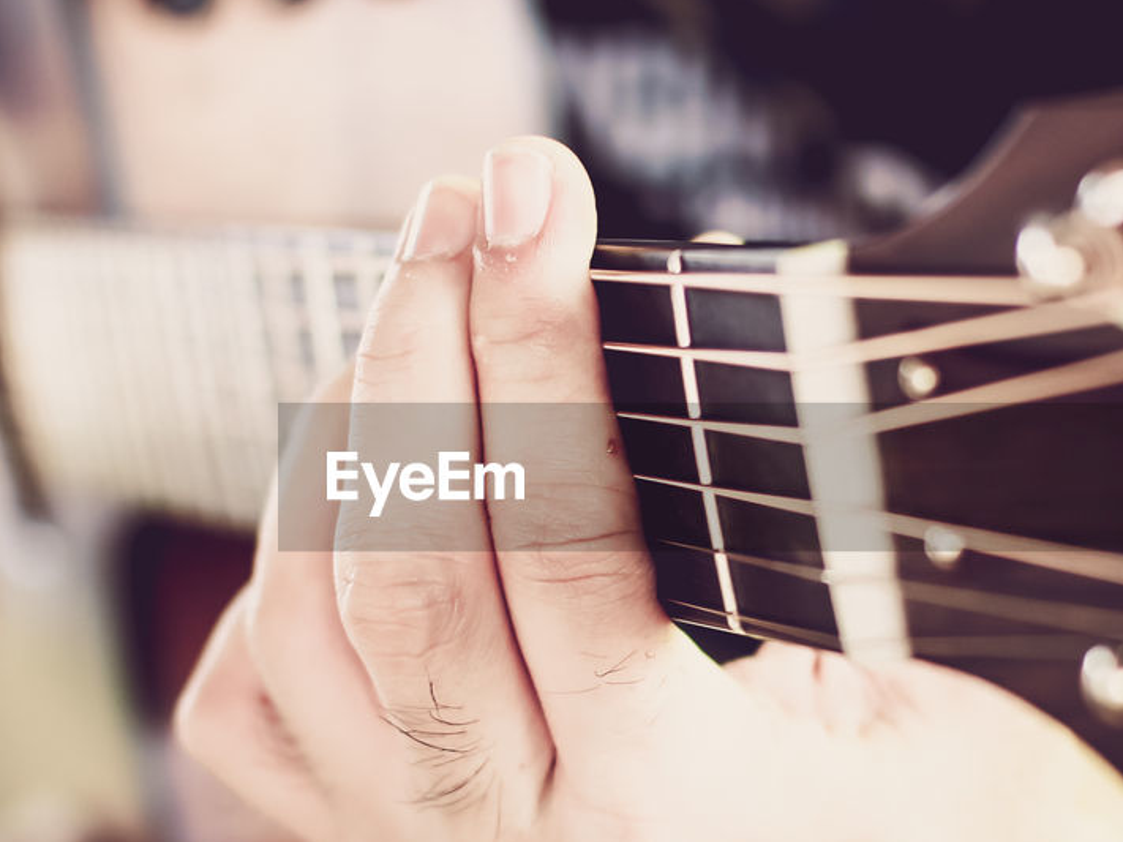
- the fret wire at (703, 446) overall length (cm): 5
- the fret wire at (703, 446) depth estimate (cm): 18
